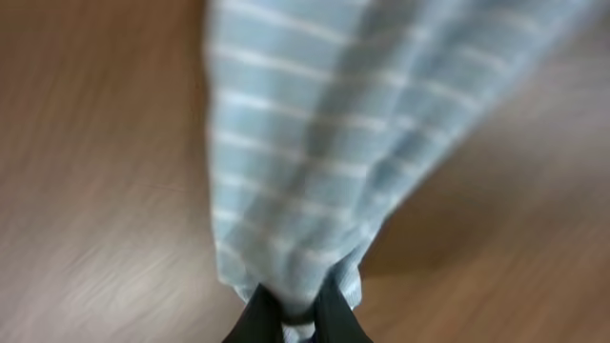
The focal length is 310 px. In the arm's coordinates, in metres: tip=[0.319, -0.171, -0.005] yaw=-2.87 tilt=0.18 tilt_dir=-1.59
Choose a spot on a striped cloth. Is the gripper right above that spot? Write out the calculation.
Striped cloth: pixel (356, 81)
Where the gripper would land: (301, 283)
Offset right in the image ≈ 0.015 m
Offset up in the image ≈ 0.060 m
Image right, in the arm's axes = (cos(yaw), sin(yaw)) = (cos(-2.87), sin(-2.87)) = (-0.963, -0.268)
Image up, in the arm's axes = (-sin(yaw), cos(yaw)) = (0.268, -0.963)
Move = offset right × image right + offset up × image up = 0.015 × (-0.963, -0.268) + 0.060 × (0.268, -0.963) = (0.002, -0.062) m
Goal = tip + move = (0.319, -0.171) + (0.002, -0.062) = (0.321, -0.233) m
Distance to move = √(0.002² + (-0.062)²) = 0.062 m
Lined up (within 0.02 m)? 0.062 ≥ 0.02, so no
